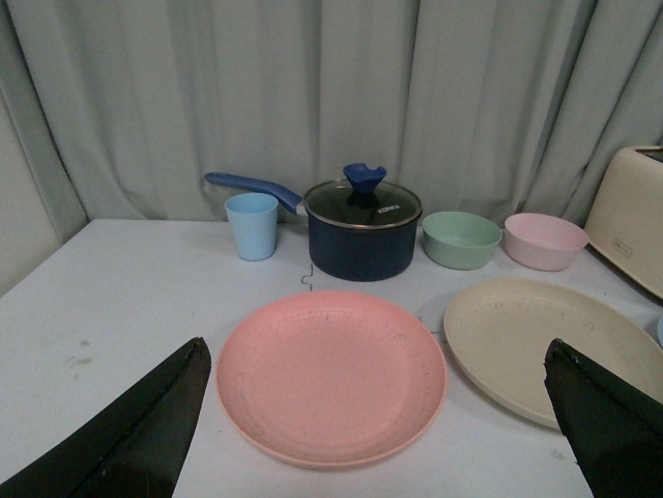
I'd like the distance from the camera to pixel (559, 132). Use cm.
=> 62.0 cm.
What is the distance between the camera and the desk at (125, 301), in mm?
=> 537 mm.
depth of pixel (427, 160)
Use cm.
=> 64.1 cm.
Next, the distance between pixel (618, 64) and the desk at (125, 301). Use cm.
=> 73.6 cm.
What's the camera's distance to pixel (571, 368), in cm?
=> 9.0 cm.
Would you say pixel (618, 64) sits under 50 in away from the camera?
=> Yes.
